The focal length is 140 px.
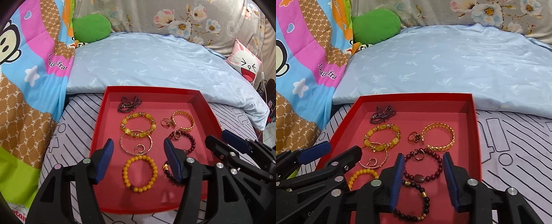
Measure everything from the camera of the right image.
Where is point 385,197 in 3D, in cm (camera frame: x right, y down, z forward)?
(-1.7, 4.9, 6.6)

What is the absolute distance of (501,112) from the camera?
0.788 ft

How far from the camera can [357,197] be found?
66 mm

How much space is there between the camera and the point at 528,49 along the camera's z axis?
45.9cm

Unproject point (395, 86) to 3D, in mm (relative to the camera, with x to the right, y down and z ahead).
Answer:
(-43, -59, 311)

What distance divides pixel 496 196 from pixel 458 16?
1005mm

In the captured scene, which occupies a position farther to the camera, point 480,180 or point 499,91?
point 499,91

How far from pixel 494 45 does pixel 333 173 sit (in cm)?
67.8

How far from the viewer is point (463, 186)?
6.9cm

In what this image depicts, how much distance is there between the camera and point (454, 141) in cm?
21.7

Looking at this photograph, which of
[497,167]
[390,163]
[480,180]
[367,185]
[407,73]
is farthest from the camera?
[407,73]

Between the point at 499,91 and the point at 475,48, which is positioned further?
the point at 475,48

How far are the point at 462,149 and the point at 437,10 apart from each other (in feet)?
3.042

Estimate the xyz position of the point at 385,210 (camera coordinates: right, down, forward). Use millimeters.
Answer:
(-17, 54, 60)

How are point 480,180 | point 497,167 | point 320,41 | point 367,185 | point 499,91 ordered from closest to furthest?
point 367,185
point 480,180
point 497,167
point 499,91
point 320,41

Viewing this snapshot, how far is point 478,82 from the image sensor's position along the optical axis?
27.4 centimetres

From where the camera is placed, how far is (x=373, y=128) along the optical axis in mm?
266

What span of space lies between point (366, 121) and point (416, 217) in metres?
0.227

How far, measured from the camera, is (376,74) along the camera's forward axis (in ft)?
1.255

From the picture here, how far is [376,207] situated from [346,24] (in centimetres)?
91.4

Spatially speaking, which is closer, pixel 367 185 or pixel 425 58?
pixel 367 185

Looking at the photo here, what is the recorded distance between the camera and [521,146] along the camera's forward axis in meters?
0.174

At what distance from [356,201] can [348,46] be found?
711mm
